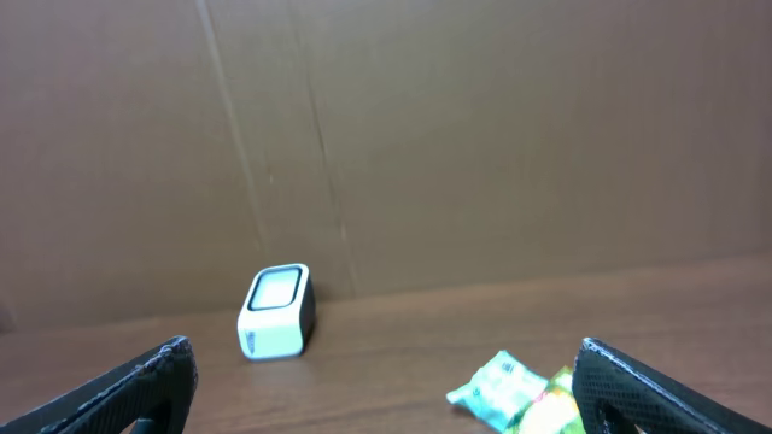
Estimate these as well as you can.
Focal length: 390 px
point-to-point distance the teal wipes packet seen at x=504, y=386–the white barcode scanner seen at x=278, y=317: 30.5 cm
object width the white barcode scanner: 10.7 cm
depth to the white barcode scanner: 53.3 cm
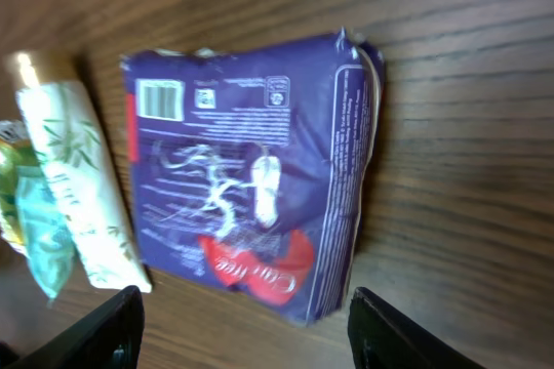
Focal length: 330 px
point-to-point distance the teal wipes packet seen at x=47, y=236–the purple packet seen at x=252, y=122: 23.6 cm
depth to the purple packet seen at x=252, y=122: 14.0 cm
